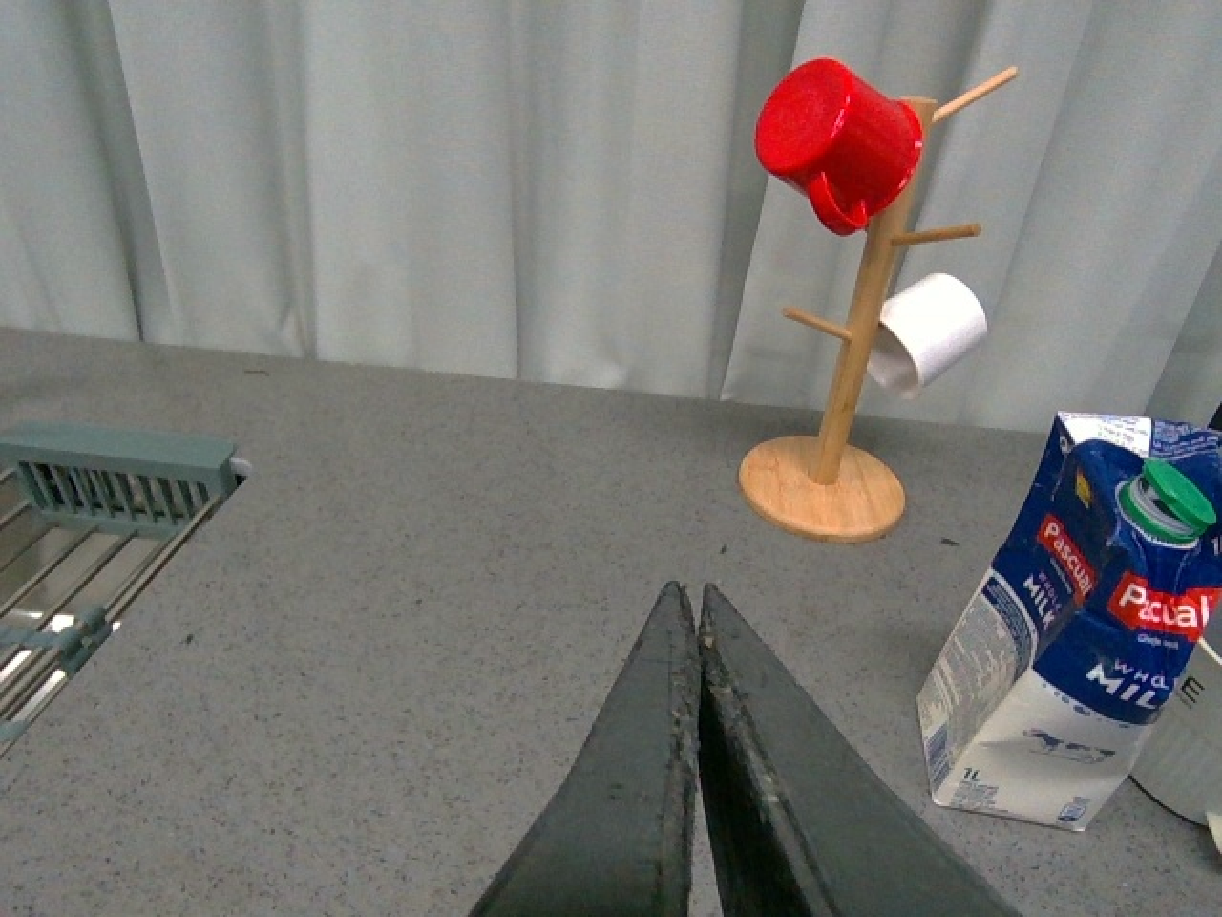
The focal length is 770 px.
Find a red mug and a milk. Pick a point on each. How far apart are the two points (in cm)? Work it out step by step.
Red mug: pixel (833, 142), depth ≈ 40.6 cm
Milk: pixel (1079, 621), depth ≈ 30.3 cm
Offset in the image plane ≈ 24.6 cm
Depth offset = 40.6 − 30.3 = 10.3 cm
Straight-line distance = √(offset in the image plane² + depth offset²) = √(24.6² + 10.3²) = 26.7 cm
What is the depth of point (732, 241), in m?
0.66
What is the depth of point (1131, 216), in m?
0.60
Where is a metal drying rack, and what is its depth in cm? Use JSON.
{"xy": [88, 524], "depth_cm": 61.8}
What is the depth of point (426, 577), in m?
0.51
